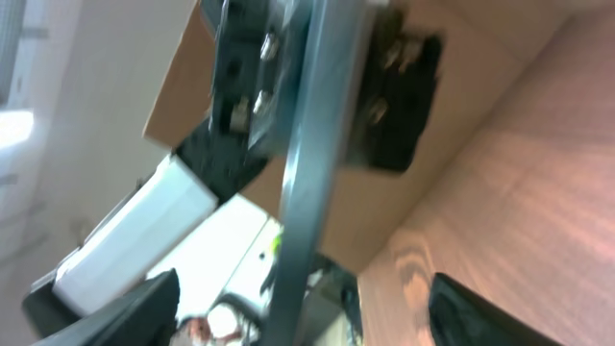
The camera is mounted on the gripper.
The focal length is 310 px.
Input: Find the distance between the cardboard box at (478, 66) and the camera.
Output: 69.8 centimeters, roughly.
